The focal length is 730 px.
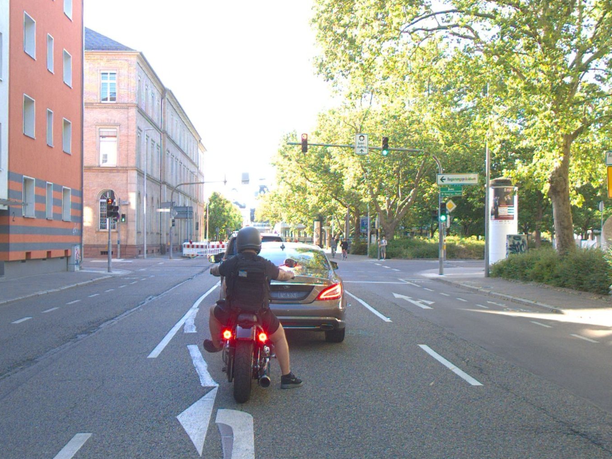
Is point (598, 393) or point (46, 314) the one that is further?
point (46, 314)

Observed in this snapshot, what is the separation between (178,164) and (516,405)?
67853 millimetres

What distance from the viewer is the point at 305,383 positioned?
757 centimetres

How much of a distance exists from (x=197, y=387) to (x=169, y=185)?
2299 inches

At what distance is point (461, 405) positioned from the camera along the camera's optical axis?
695cm

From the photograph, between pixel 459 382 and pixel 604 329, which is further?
pixel 604 329

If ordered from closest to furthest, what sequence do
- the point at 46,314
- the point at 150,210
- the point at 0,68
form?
the point at 46,314 < the point at 0,68 < the point at 150,210

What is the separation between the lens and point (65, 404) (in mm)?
6782

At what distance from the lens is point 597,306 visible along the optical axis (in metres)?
17.2

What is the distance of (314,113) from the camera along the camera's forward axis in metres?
76.4

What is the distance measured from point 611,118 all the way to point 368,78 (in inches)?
327

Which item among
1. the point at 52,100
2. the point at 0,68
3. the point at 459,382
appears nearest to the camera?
the point at 459,382

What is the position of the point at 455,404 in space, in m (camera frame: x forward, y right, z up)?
(6.98, 1.42, -1.59)

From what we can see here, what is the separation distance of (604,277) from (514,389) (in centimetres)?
1281

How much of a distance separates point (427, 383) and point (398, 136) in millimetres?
44419

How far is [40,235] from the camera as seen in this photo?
1060 inches

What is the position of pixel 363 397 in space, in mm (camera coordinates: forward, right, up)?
(7230, 568, -1586)

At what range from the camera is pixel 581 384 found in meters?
8.13

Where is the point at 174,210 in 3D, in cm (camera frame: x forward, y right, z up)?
(6635, -1204, 171)

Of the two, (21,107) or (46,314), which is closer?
(46,314)

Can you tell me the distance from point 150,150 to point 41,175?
29141 mm

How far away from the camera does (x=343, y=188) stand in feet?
238

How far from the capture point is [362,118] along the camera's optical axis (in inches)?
2176
